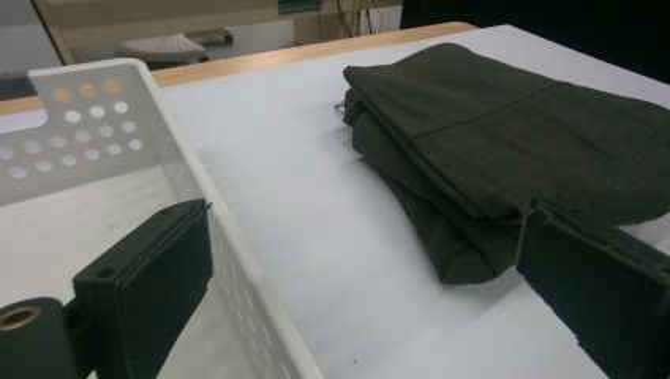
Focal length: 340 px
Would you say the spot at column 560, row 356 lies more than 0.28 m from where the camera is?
No
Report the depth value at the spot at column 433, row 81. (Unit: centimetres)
~31.2 cm
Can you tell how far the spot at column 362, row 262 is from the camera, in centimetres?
~22.4 cm
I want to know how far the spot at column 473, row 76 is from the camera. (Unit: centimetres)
~31.6 cm
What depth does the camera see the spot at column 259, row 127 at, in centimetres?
~33.4 cm
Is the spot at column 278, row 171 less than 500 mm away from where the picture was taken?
Yes
